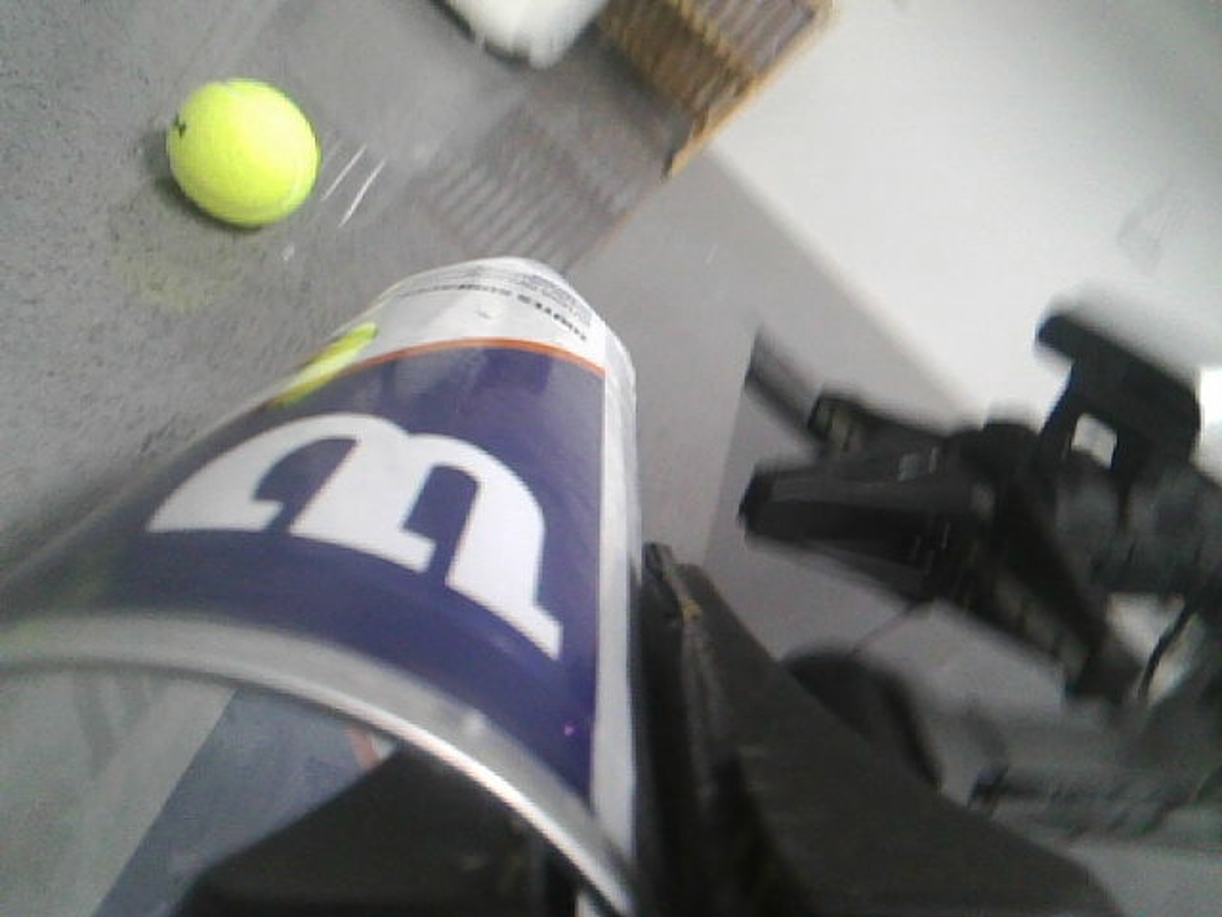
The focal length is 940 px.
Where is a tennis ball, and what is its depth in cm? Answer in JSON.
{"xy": [239, 142], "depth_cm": 40.4}
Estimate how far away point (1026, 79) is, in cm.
130.1
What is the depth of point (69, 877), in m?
0.120
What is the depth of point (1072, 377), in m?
0.323
